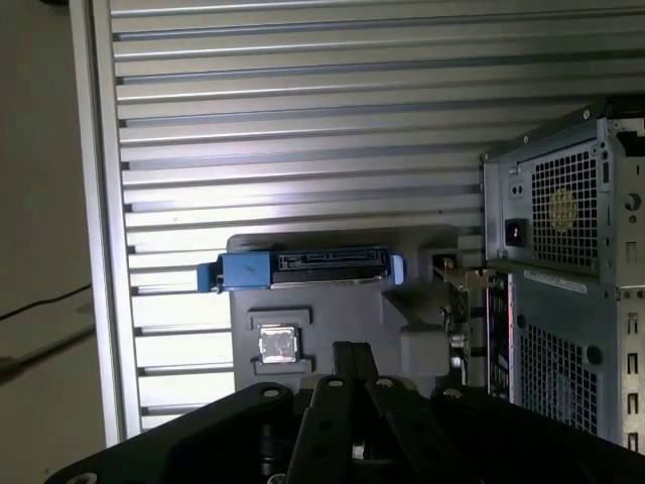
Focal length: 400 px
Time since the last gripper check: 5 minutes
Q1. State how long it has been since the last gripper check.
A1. 5 minutes

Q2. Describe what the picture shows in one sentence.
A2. A black gripper reaches over a ridged metal surface holding a grey fixture with a square silver chip and a blue-ended drive, next to an open computer case.

Q3. For this image, determine the depth of the point near 494,334. In centimeters, please.
A3. Around 36.0 centimetres

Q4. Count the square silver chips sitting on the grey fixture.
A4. One

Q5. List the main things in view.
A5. Black gripper, grey fixture, square chip, blue-ended drive, computer case, ridged metal surface

